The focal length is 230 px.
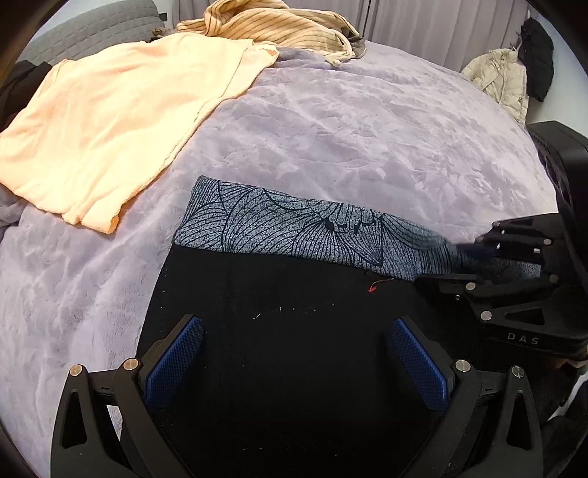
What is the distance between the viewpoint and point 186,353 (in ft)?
0.293

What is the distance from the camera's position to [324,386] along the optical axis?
0.104 m

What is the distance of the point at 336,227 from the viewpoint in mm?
144

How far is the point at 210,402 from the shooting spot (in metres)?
0.094

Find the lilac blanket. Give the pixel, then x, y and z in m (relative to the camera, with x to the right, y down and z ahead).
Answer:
(367,139), at (0.077, -0.117, 0.211)

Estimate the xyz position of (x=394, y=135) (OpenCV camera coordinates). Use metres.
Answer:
(0.117, -0.135, 0.224)

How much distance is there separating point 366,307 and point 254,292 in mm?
68

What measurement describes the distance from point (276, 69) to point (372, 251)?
1.147ft

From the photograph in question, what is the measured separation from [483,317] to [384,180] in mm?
138

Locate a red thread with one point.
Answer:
(370, 290)

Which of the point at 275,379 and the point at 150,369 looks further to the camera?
the point at 275,379

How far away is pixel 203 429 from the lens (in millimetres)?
84

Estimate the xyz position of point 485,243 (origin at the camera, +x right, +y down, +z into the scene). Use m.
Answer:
(0.146, -0.005, 0.129)

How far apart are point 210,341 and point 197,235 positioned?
6.9 cm

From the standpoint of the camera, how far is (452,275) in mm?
124

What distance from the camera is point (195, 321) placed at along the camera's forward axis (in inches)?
4.05

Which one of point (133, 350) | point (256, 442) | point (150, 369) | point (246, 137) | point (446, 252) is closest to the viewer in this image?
point (150, 369)

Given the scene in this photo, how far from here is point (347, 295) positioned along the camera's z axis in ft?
0.437

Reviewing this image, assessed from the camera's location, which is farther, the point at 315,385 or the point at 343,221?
the point at 343,221
